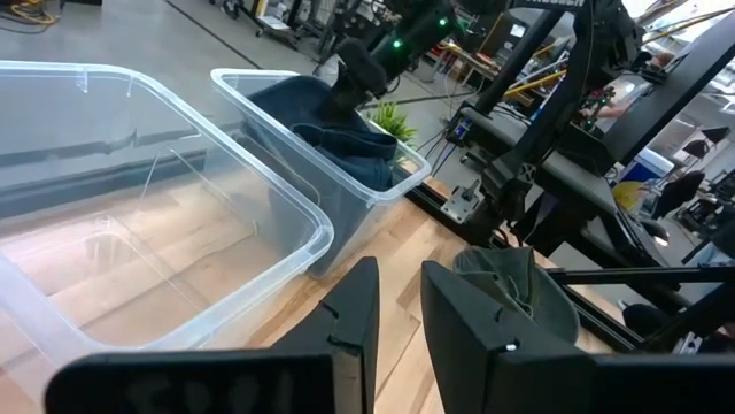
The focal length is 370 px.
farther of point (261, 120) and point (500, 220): point (500, 220)
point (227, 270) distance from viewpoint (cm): 42.5
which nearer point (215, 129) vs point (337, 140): point (215, 129)
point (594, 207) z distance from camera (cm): 85.4
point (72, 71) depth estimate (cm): 30.0
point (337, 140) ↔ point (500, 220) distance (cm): 37.0
